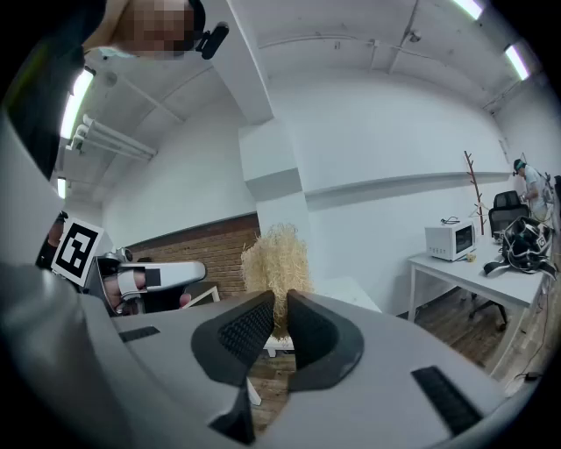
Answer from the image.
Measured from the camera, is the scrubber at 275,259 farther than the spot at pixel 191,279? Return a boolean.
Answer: false
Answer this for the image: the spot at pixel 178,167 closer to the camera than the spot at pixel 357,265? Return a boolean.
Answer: false
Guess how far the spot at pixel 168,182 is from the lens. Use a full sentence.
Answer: In this image, the depth of the spot at pixel 168,182 is roughly 1.33 meters.
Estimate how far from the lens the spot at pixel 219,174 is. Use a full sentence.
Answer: The spot at pixel 219,174 has a depth from the camera of 1.18 meters.
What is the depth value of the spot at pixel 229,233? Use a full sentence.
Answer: As far as I can tell, the spot at pixel 229,233 is 1.29 meters from the camera.
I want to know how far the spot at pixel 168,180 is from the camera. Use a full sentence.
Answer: The depth at the spot at pixel 168,180 is 1.33 meters.
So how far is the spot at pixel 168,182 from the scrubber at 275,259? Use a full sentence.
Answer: The scrubber at 275,259 lies at a distance from the spot at pixel 168,182 of about 1.95 meters.
